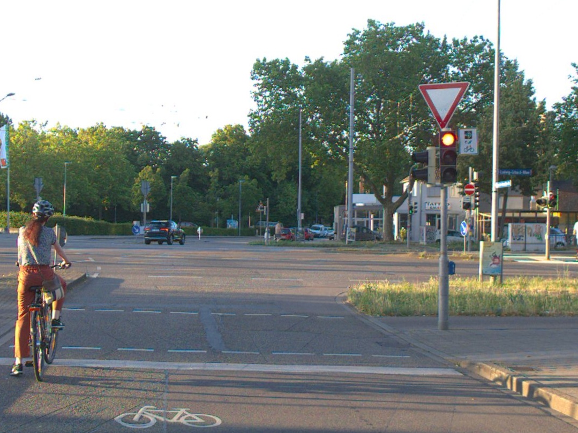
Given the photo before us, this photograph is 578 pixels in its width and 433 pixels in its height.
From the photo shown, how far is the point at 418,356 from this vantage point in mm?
11619

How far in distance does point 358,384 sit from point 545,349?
3.79 meters

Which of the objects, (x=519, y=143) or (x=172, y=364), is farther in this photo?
(x=519, y=143)

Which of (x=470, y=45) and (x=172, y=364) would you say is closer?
(x=172, y=364)

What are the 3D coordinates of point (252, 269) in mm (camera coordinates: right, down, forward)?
(-1206, 1676, 28714)

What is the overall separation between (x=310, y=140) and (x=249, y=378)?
190 ft

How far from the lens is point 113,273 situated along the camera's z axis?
25.7 meters

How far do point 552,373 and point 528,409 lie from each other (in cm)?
145

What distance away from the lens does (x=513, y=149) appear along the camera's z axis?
5958cm

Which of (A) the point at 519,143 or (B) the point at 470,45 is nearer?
(A) the point at 519,143

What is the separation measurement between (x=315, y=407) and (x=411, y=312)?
9.26 m

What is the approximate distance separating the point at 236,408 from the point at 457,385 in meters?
2.76

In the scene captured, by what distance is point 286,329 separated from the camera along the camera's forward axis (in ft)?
45.4

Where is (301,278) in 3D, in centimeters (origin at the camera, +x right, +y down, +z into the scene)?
(35, 175, 2575)

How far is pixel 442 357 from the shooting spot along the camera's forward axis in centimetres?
1154

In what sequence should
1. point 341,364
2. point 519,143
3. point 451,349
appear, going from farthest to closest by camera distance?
point 519,143, point 451,349, point 341,364

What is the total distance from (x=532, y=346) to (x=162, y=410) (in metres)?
6.42

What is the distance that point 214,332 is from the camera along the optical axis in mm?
13144

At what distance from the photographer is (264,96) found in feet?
226

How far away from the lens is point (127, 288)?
20.4 metres

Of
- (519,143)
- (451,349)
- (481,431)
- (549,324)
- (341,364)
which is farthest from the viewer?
(519,143)

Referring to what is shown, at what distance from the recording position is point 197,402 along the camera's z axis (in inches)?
308

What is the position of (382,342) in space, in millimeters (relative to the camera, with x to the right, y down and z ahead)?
(1389, 1801, 13103)
